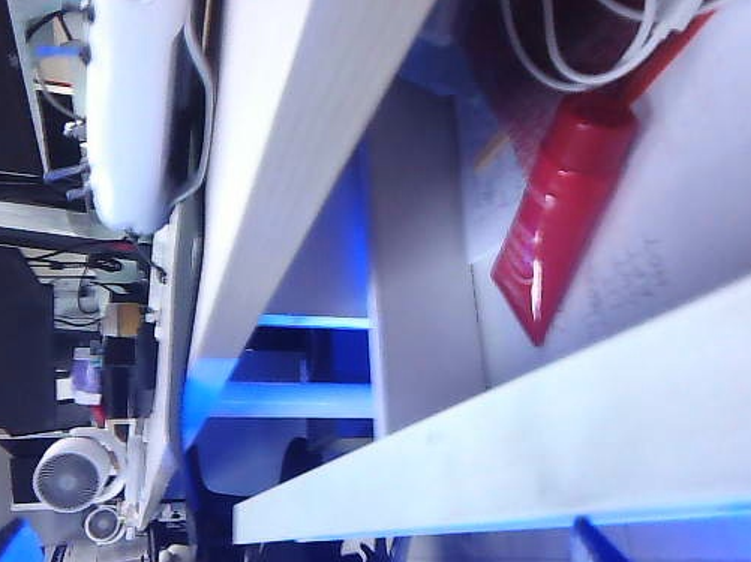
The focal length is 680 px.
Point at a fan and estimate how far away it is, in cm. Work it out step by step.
Pixel: (78, 472)
Endpoints: (35, 469), (125, 469)
Span in pixels = 125 - 35 = 90 px
True span ≈ 25.6 cm
Distance from the camera = focal length * true span / span in pixels = 680 * 25.6 / 90 = 193.4 cm
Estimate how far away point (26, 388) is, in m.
1.827
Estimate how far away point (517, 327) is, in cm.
36.4
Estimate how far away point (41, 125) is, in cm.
87.0
